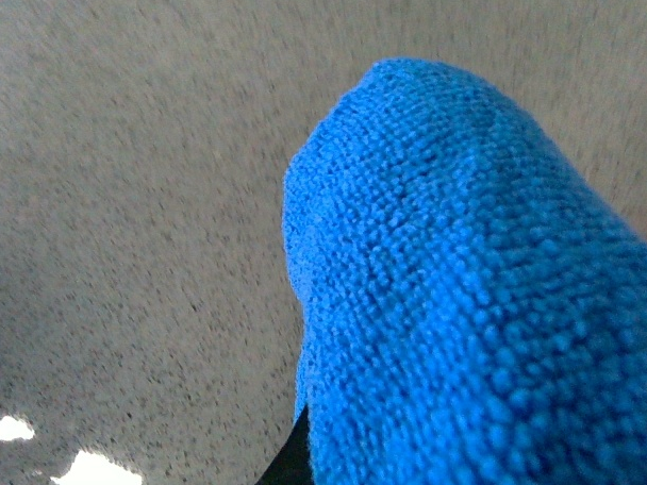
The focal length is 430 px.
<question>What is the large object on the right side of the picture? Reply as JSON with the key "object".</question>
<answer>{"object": "fuzzy blue cloth, likely a towel"}</answer>
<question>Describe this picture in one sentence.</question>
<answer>A fuzzy blue cloth, which looks like a towel, fills much of the right side of the view, above a speckled grey-brown surface with bright white patches at the lower left.</answer>
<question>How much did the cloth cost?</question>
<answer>I can't tell its price from the photo.</answer>
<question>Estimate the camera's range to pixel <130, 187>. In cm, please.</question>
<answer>approx. 28.6 centimetres</answer>
